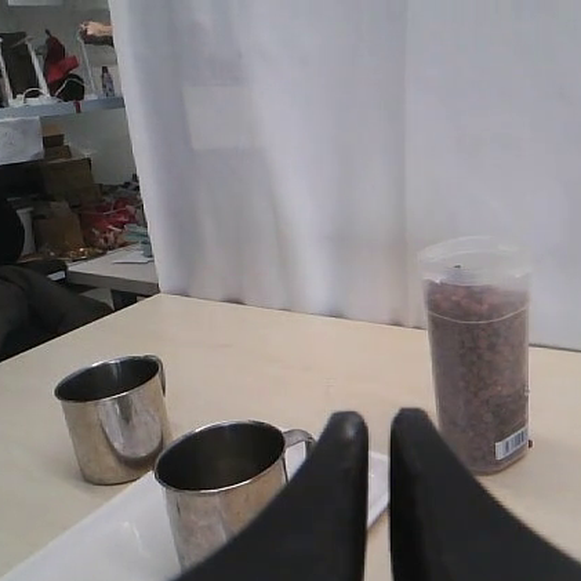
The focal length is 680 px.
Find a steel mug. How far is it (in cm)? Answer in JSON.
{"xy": [111, 399], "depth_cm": 53.0}
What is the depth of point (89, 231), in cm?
255.7
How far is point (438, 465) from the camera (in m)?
0.094
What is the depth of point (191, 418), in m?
0.653
